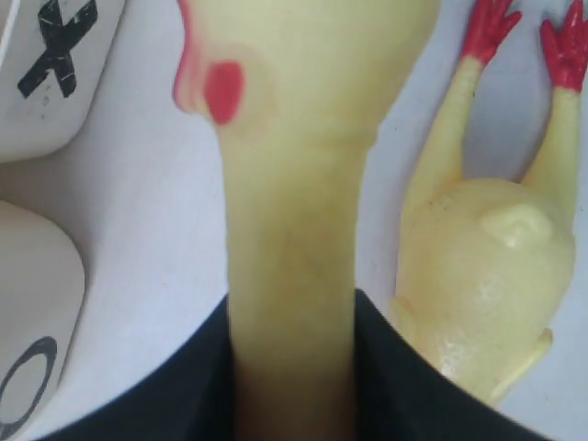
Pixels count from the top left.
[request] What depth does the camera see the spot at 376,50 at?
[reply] 7.3 cm
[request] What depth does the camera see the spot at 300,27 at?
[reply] 7.1 cm
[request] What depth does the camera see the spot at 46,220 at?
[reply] 29.1 cm
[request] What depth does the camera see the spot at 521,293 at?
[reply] 19.5 cm
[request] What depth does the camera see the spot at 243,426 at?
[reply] 8.6 cm
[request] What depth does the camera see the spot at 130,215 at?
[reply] 29.0 cm
